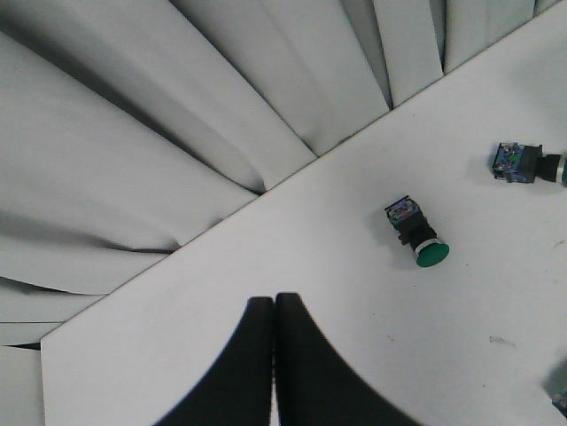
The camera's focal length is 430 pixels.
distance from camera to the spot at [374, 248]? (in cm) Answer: About 52.5 cm.
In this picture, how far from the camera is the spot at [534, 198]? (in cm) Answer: Looks like 47.0 cm.
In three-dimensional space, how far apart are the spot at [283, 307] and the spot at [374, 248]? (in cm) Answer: Approximately 44.2 cm.
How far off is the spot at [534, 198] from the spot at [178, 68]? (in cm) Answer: Around 38.8 cm.
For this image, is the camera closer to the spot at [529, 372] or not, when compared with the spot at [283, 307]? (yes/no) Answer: no
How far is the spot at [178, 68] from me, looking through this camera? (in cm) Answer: 36.6 cm or so.
